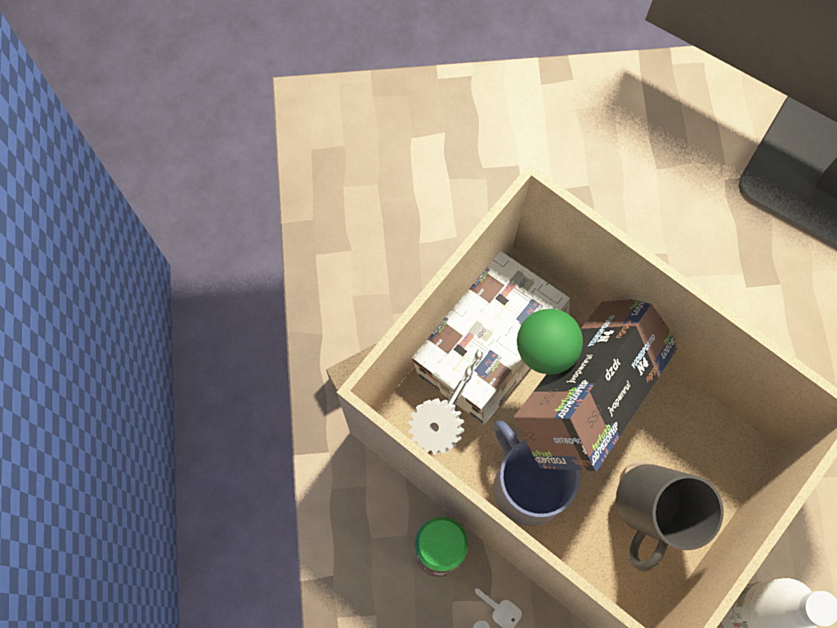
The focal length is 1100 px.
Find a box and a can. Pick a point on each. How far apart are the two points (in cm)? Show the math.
Box: at (597, 387), depth ≈ 107.2 cm
Can: at (440, 546), depth ≈ 107.8 cm
Offset across the image ≈ 22.0 cm
Depth offset = 107.8 - 107.2 = 0.6 cm
Straight-line distance = √(offset across the image² + depth offset²) = √(22.0² + 0.6²) = 22.0 cm
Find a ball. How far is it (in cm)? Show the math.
Position in the image: (549, 341)
Edges: (516, 341), (582, 341)
Apparent size = 582 - 516 = 66 px
True size ≈ 6.5 cm
Distance = focal length × true size / apparent size = 1100 × 6.5 / 66 = 108.3 cm
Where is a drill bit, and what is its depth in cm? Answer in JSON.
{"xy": [465, 378], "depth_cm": 117.2}
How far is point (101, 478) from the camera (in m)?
1.452
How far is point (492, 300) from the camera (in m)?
1.214
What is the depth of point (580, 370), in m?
1.101
